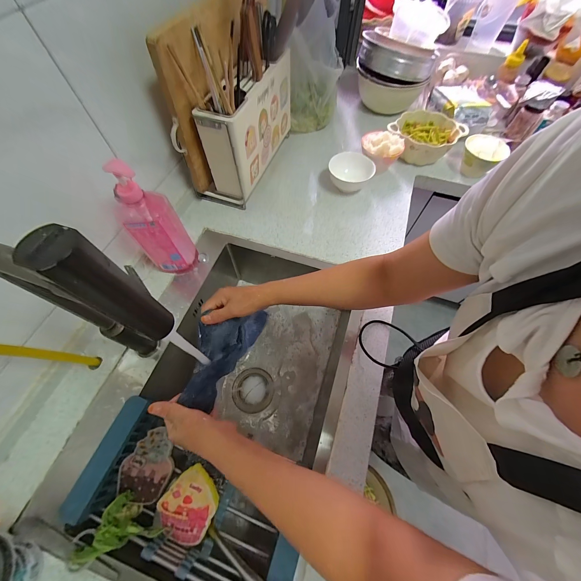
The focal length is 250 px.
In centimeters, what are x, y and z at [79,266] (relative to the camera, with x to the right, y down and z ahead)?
(-12.9, -1.5, 15.4)

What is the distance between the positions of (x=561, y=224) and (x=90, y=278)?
0.318m

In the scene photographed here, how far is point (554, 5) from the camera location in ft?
2.603

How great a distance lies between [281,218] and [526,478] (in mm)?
673

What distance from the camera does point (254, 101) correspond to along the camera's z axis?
56.1cm

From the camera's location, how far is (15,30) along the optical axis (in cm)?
32.5

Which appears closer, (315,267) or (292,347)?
(315,267)

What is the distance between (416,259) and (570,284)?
17.0 centimetres

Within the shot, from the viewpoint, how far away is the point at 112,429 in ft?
1.479

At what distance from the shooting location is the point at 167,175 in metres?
0.622

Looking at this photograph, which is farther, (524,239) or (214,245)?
(214,245)

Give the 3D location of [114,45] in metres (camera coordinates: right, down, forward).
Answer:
(-0.293, -0.409, 0.421)

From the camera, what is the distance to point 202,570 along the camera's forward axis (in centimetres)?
40.0

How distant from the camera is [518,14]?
2.891 ft

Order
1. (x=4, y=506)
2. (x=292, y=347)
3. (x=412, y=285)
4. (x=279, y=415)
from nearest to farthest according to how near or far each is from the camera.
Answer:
(x=412, y=285) < (x=4, y=506) < (x=279, y=415) < (x=292, y=347)

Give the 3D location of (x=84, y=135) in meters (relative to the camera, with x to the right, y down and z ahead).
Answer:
(-0.362, -0.271, 0.442)

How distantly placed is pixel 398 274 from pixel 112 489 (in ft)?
2.083

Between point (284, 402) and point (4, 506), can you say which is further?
point (284, 402)

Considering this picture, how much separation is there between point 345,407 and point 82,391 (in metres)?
0.511

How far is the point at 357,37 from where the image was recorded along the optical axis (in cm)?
80.3

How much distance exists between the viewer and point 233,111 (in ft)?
1.656

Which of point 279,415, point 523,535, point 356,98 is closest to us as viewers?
point 523,535

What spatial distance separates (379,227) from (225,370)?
531mm
